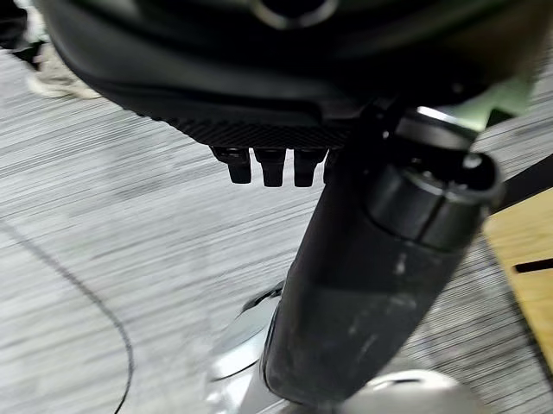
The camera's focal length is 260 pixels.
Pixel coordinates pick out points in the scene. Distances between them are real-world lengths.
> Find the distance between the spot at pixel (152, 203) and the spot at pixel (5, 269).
About 381 millimetres.
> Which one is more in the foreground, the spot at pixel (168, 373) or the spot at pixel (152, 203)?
The spot at pixel (168, 373).
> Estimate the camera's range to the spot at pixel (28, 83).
About 818 millimetres.
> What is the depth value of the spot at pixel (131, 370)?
About 552 millimetres.
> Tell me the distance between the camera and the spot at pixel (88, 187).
About 694 millimetres.
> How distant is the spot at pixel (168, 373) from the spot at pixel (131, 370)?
About 81 millimetres.
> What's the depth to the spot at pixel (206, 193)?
About 678 millimetres.
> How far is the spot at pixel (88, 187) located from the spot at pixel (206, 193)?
About 322 millimetres.
